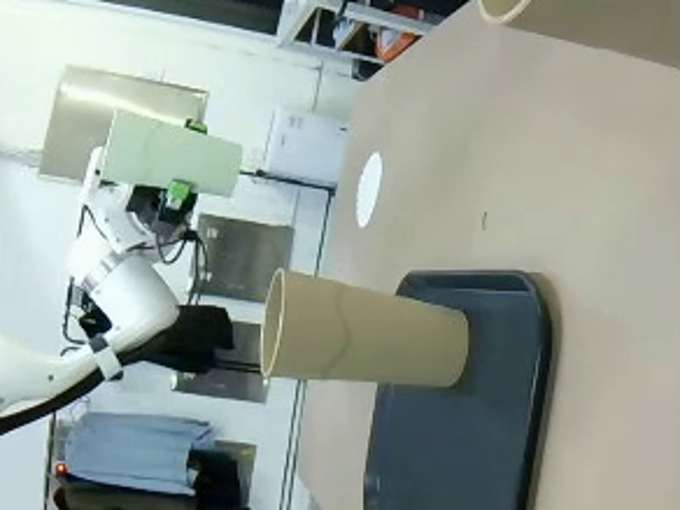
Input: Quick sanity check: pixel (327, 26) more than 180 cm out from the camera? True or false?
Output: true
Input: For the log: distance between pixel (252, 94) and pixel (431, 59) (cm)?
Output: 376.5 cm
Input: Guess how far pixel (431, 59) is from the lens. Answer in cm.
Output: 92.5 cm
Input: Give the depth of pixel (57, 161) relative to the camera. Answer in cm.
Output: 432.9 cm
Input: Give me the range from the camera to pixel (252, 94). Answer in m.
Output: 4.584 m
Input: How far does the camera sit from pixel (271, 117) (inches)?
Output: 180.9 in
